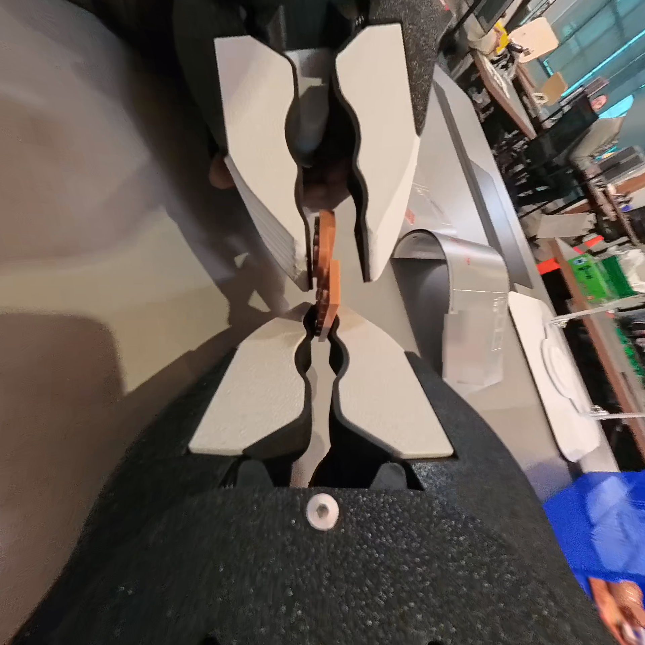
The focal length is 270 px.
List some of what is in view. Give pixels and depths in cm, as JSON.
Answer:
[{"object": "grey curved stand", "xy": [464, 271], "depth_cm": 22.8}]

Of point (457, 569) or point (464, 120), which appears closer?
point (457, 569)

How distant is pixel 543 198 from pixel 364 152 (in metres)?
4.58

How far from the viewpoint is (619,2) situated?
4.03 metres

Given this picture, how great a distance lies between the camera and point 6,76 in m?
0.13

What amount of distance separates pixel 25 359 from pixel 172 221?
0.09 metres

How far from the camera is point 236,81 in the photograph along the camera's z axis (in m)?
0.10

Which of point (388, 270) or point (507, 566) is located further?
point (388, 270)

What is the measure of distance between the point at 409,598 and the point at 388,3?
16.8cm

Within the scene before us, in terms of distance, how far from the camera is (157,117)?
0.17 metres

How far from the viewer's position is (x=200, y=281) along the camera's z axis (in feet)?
0.48

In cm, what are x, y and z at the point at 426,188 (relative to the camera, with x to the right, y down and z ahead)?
(13.0, -16.8, 33.9)

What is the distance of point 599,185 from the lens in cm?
325.8

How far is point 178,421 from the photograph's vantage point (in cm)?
7.0

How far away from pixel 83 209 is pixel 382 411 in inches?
6.28

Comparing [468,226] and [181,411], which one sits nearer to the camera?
[181,411]

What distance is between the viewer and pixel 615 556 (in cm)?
15.6

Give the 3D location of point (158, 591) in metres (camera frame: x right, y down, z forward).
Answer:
(-0.025, 0.040, 0.041)
